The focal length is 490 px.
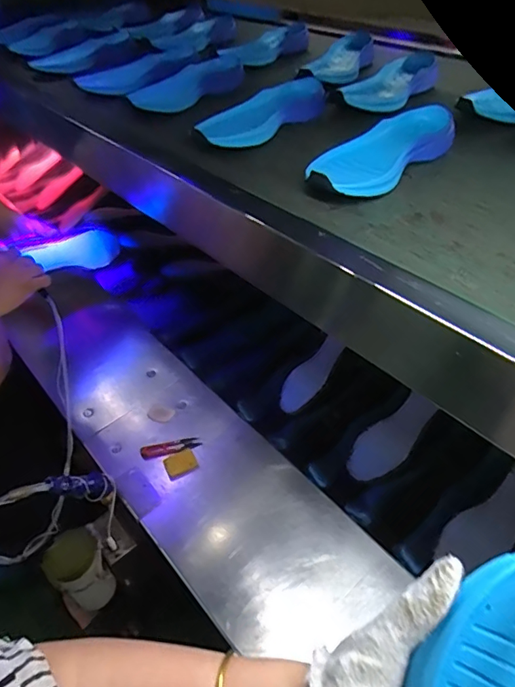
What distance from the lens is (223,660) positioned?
0.33 m

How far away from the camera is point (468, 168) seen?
25.67 inches

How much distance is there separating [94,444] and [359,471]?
0.47 metres

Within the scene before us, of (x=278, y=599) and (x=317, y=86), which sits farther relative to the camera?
(x=317, y=86)

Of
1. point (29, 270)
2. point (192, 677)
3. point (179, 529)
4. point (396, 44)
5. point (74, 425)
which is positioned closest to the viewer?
point (192, 677)

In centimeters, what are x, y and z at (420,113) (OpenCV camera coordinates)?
(23.3, -32.8, 69.6)

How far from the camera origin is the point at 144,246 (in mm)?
1312

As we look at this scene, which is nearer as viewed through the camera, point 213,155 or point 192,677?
point 192,677

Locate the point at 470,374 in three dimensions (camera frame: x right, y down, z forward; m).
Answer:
(0.394, 0.058, 0.905)

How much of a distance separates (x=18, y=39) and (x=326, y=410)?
52.00 inches

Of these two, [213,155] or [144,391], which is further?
[144,391]

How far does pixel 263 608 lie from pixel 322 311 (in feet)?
1.77

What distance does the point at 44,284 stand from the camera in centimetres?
85.6

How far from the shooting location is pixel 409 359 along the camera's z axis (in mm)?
938

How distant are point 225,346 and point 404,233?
662 millimetres

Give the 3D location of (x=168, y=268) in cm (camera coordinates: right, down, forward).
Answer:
(-23.1, -19.5, 127.1)

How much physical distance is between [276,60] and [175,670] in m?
1.14

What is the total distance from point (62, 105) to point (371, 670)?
1.20 metres

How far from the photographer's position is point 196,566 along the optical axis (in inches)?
27.59

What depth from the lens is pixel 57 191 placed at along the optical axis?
1691mm

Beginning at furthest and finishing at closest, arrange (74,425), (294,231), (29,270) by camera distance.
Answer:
(74,425), (29,270), (294,231)

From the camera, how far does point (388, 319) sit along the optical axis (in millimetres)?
936

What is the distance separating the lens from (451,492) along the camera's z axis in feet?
2.56
